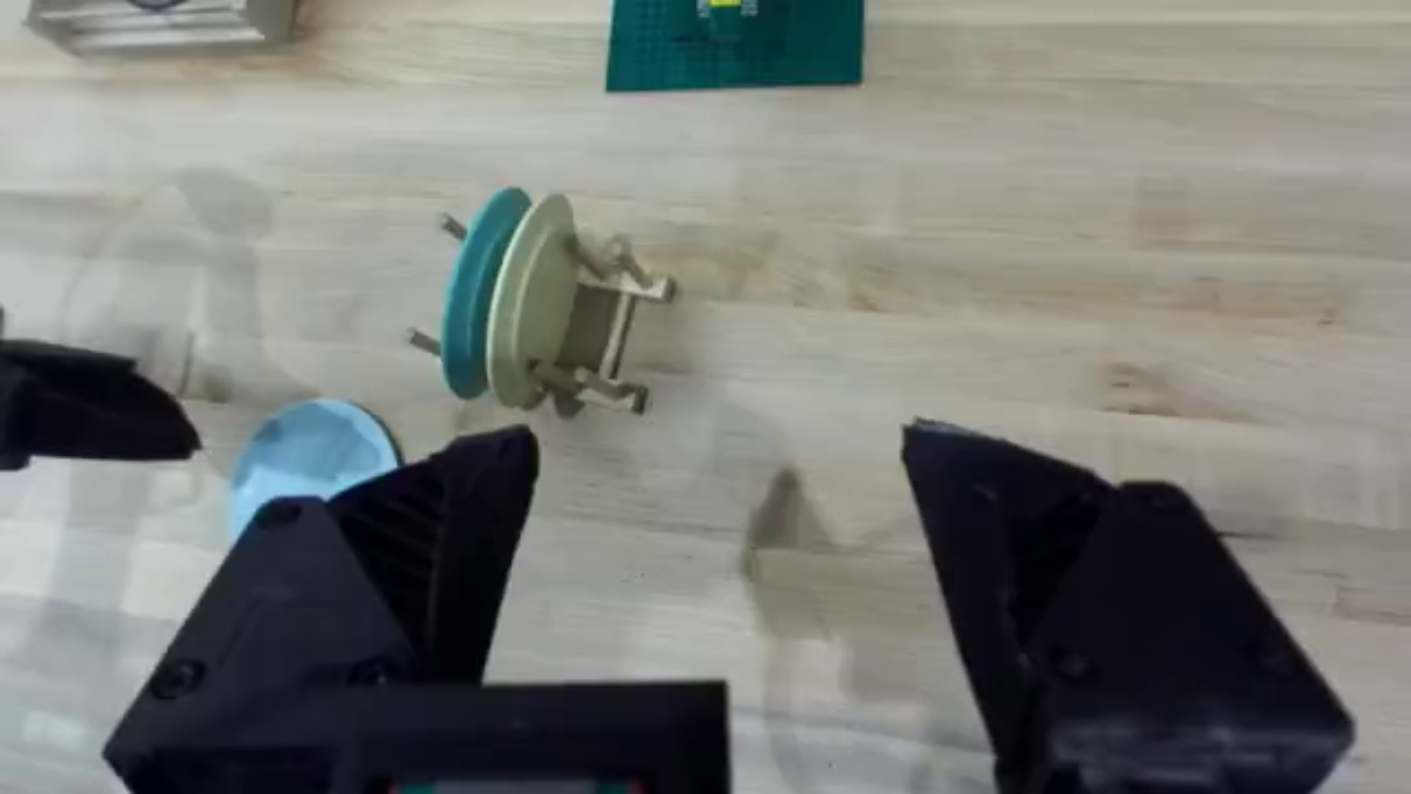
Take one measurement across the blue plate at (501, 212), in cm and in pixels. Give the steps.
Physical span ≈ 10.1 cm
Opposite edges: (454, 389), (502, 191)
Span in pixels = √((502 - 454)² + (389 - 191)²) = 204 px
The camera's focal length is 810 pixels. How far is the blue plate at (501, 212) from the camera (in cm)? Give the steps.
Depth = focal length × physical span / span in pixels = 810 × 10.1 / 204 = 40.1 cm
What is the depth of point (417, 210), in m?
0.527
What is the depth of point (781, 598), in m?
0.439
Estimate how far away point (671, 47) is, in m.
0.513
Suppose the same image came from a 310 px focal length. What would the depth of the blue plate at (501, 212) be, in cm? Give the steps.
Depth = focal length × physical span / span in pixels = 310 × 10.1 / 204 = 15.3 cm
